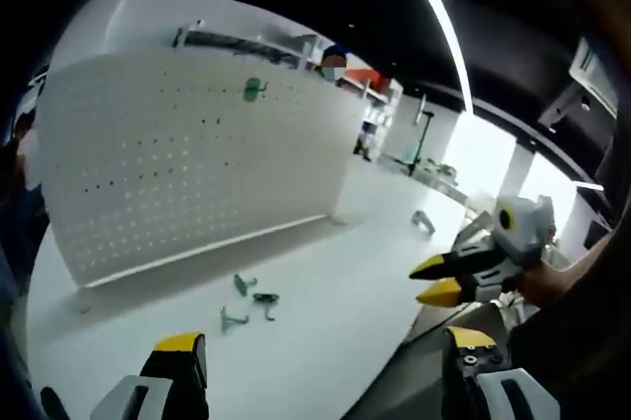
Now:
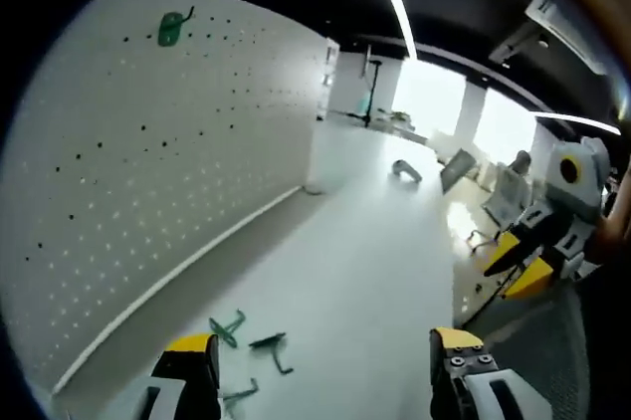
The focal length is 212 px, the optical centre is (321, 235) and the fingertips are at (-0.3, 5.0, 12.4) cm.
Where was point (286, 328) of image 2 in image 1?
[281, 294]
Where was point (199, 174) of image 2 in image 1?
[248, 187]
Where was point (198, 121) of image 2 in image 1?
[258, 152]
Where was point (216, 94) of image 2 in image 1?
[275, 136]
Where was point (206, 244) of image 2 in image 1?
[238, 236]
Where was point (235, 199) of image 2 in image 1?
[269, 211]
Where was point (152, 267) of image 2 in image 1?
[195, 238]
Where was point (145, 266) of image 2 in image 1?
[191, 235]
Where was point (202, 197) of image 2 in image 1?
[244, 203]
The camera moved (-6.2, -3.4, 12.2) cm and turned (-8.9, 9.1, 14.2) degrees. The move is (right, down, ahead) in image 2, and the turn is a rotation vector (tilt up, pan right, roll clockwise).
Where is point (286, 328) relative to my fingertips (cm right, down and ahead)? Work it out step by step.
In image 1: (281, 294)
Lens distortion: small
Without the rotation = (281, 294) rotated by (8.9, -9.1, -14.2) degrees = (259, 274)
Disparity in y = 274 - 328 = -54 px
Pixels from centre = 274 - 235 = 39 px
Depth = (focal length * move down - pixels from centre * move ahead) / disparity = (212 * (-3.4) - 39 * 12.2) / (-54) = (-720.8 - 475.8) / (-54) = -1196.6 / (-54) = 22.2 cm
Right of the camera ≈ -3.9 cm
Down from the camera ≈ 10.5 cm
From the fingertips = (right, down, depth) - fingertips = (-3.9, 10.5, 22.2) - (-0.3, 5.0, 12.4) = (-3.6, 5.5, 9.8) cm
Between the fingers? no
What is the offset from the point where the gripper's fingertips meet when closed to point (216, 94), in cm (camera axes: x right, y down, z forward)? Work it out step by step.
In image 1: (275, 136)
Lens distortion: too large to triangulate
Depth ≈ 19.4 cm
Right of the camera ≈ -12.9 cm
Down from the camera ≈ -17.4 cm
From the fingertips = (right, down, depth) - fingertips = (-12.9, -17.4, 19.4) - (-0.3, 5.0, 12.4) = (-12.6, -22.4, 7.0) cm
Between the fingers? no
